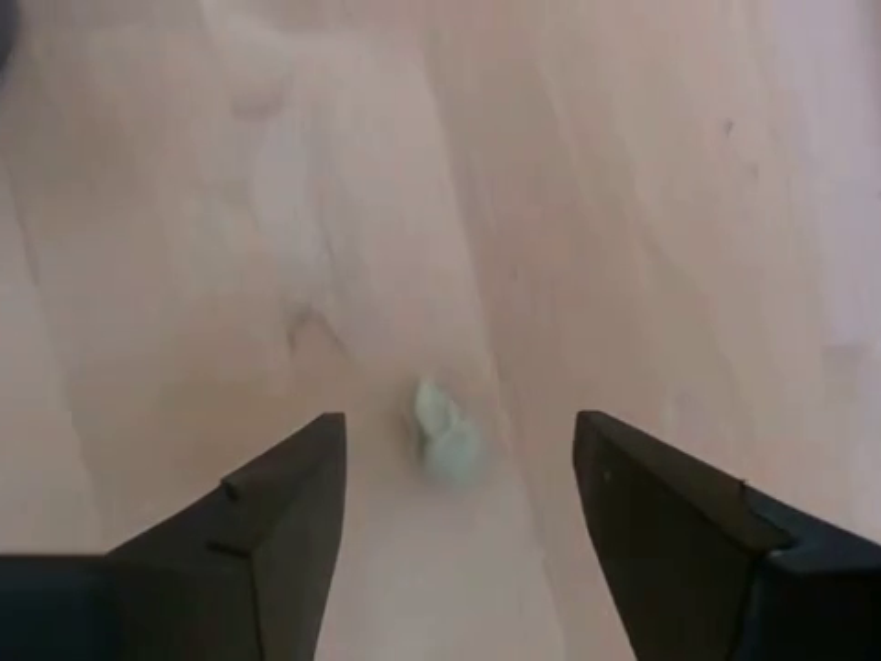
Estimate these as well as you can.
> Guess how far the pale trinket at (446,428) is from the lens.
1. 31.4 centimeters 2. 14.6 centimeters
2
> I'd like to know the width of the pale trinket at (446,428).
1.4 centimeters.
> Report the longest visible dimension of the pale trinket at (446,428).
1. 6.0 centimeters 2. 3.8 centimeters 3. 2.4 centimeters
3
